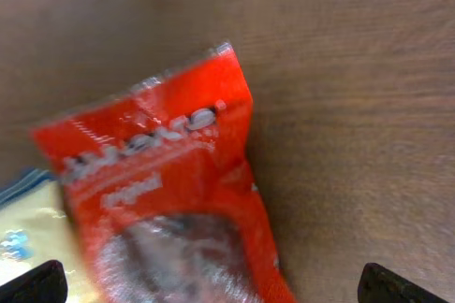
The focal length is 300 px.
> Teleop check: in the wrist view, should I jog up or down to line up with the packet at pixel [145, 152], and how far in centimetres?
Up 1.8cm.
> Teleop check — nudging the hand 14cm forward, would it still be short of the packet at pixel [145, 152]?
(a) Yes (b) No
(b) No
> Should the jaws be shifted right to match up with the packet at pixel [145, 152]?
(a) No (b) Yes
(a) No
